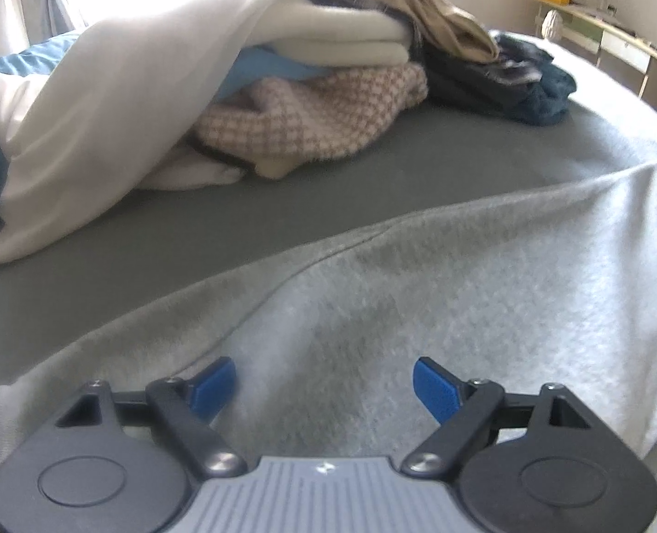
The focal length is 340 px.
The spot at pixel (531, 262) closer than 16 inches to the lens? -> yes
The spot at pixel (518, 291) closer than 3 inches to the lens? -> no
The spot at pixel (323, 435) closer than 10 inches to the lens? -> yes
The spot at pixel (97, 130) closer than 6 inches to the lens? -> no
